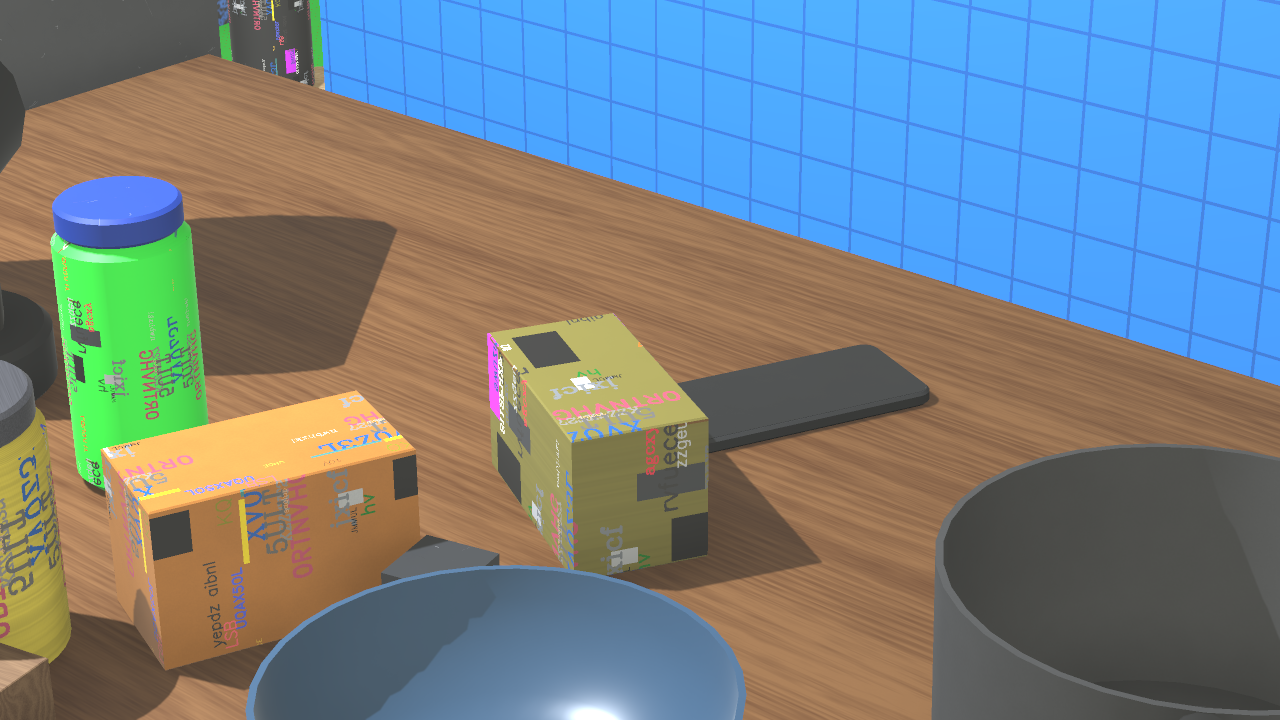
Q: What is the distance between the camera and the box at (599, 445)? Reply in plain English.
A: It's about 109.8 cm away.
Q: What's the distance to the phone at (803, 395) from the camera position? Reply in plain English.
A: It's about 128.2 cm away.
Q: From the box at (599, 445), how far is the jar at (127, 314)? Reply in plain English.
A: They're about 24.0 cm apart.
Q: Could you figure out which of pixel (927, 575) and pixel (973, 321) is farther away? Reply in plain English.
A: Pixel (973, 321) is farther.
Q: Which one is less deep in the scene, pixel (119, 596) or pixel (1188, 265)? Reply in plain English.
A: Pixel (119, 596).
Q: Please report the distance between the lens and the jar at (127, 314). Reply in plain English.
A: Roughly 115.5 cm.
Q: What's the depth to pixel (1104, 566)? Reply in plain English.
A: That's 101.5 cm.
